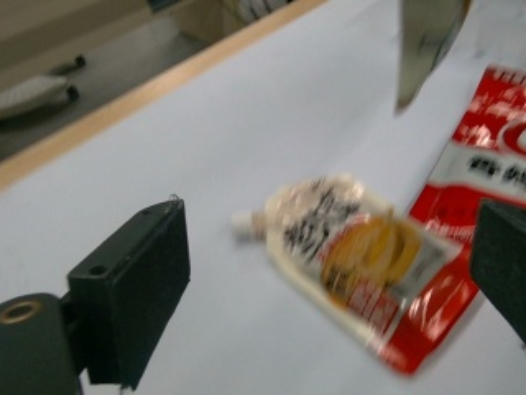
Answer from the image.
To pick up the packet at (357, 255), how wide is it across (centimeters)? No need to be exact. Answer: I'd estimate 9 centimetres.
Could you estimate how far the packet at (357, 255) is from the camera (centimeters)? No need to be exact. Answer: Its depth is about 24 centimetres.
